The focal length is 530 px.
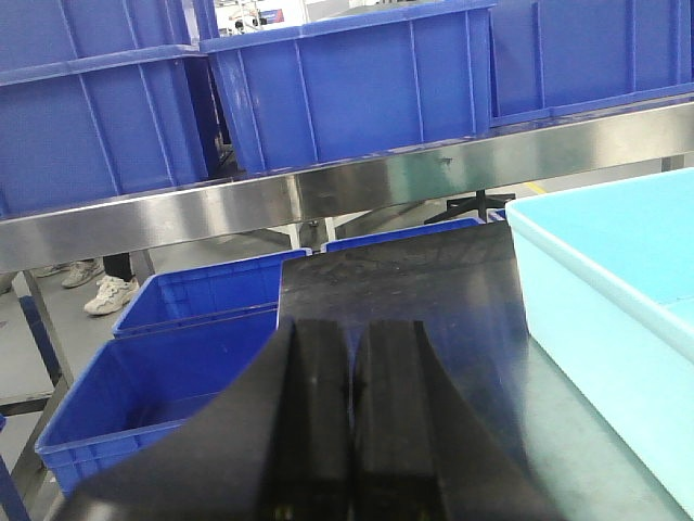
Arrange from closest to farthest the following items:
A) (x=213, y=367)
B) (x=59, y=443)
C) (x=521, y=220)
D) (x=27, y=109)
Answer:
(x=521, y=220)
(x=27, y=109)
(x=59, y=443)
(x=213, y=367)

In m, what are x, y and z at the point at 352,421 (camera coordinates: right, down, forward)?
(0.003, 0.030, 0.089)

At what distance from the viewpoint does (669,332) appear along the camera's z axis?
8.32 inches

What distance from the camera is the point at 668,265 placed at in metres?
0.395

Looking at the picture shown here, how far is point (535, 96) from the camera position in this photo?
29.51 inches

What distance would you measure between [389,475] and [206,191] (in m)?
0.548

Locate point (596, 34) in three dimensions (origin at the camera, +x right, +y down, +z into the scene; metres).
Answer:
(0.352, -0.276, 0.730)

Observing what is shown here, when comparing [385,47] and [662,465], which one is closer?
[662,465]

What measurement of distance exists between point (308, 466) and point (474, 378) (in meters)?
0.303

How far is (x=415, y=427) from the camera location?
81 millimetres

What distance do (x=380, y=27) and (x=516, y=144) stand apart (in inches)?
7.98

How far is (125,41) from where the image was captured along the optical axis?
1.916 ft

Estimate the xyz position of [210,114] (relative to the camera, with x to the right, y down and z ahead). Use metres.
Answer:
(-0.176, -0.175, 0.758)

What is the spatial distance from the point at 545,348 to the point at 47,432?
719 mm

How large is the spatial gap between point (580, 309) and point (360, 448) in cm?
24.9

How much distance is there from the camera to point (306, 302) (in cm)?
51.3

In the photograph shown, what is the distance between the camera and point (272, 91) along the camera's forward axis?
0.626 m

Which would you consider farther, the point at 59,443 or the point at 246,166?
the point at 59,443

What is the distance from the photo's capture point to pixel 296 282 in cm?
55.9

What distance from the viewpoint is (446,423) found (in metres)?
0.083

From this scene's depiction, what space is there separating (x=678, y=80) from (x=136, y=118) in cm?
71.9

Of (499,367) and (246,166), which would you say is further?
(246,166)

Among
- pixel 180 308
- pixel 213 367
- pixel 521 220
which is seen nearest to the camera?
pixel 521 220
